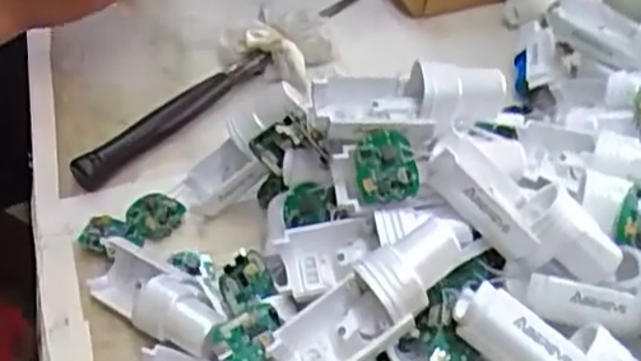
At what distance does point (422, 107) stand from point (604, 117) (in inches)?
5.11

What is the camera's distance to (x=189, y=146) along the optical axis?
52.3 centimetres

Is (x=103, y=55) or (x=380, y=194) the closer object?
(x=380, y=194)

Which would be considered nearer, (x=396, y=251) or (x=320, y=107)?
(x=396, y=251)

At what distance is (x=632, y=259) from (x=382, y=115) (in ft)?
0.437

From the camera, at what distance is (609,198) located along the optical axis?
0.382 m

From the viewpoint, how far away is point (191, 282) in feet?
1.365

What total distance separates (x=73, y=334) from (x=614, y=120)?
0.322m

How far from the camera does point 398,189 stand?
375 mm

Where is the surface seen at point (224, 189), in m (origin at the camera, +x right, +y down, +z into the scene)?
(-0.056, 0.005, 0.464)

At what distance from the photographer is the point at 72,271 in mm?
455

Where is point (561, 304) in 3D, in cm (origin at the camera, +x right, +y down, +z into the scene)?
(10.5, 5.3, 35.4)

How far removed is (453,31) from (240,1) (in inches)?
7.47

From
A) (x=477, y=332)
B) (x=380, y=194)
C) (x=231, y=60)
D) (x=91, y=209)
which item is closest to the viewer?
(x=477, y=332)

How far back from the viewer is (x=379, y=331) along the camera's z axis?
349mm

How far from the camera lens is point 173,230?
0.476 m

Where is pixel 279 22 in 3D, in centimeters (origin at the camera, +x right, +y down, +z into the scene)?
(-3.0, -11.6, 57.9)

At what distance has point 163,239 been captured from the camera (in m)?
0.476

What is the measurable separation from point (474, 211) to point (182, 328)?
0.491 ft

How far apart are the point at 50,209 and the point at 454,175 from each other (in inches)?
10.51

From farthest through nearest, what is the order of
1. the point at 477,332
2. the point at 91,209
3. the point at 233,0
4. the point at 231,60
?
the point at 233,0 > the point at 231,60 > the point at 91,209 > the point at 477,332

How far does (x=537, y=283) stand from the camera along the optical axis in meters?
0.354
